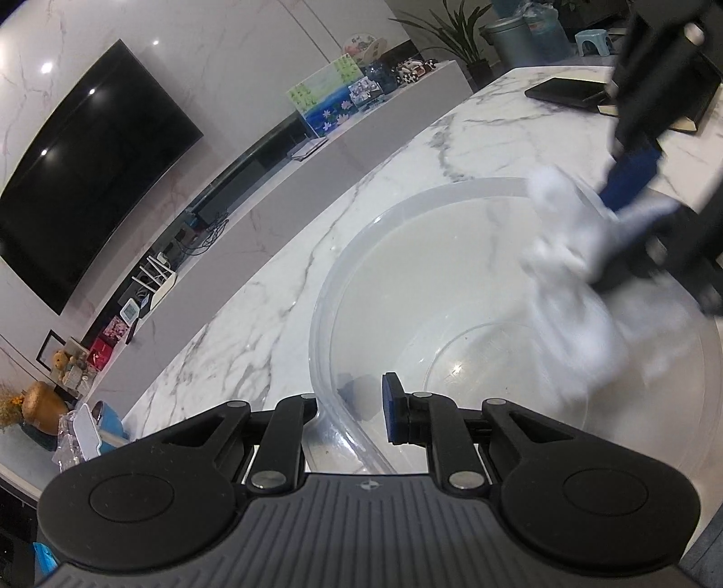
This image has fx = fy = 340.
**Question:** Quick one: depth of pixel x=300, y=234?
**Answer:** 0.458 m

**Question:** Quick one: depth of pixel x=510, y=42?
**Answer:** 1.149 m

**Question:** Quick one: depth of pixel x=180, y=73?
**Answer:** 0.994 m

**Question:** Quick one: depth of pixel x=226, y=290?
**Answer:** 1.263 m

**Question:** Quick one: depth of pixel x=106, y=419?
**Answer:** 0.349 m

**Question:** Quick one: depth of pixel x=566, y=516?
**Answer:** 0.045 m

